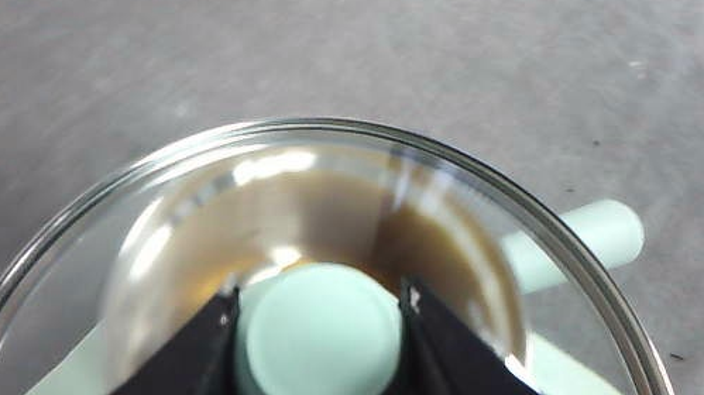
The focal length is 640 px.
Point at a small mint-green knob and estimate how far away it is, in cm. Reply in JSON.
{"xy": [318, 337], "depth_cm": 10.6}
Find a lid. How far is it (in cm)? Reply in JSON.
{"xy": [249, 203], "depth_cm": 17.3}
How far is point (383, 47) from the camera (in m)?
0.52
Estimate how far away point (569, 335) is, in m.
0.39
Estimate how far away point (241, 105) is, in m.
0.47
